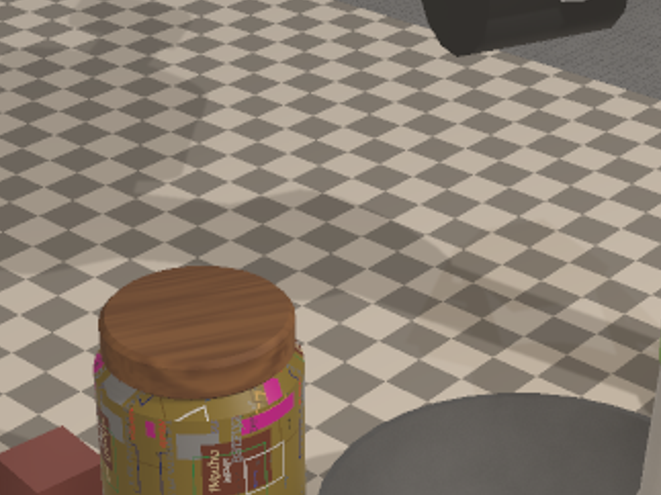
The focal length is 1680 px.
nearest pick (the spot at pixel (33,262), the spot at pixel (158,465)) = The spot at pixel (158,465)
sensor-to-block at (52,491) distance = 61.5 centimeters
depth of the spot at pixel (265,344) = 54.8 centimeters
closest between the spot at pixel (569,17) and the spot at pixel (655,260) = The spot at pixel (569,17)
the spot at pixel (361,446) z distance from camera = 61.5 centimeters
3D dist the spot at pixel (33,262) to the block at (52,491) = 22.6 centimeters
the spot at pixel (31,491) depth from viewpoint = 61.4 centimeters
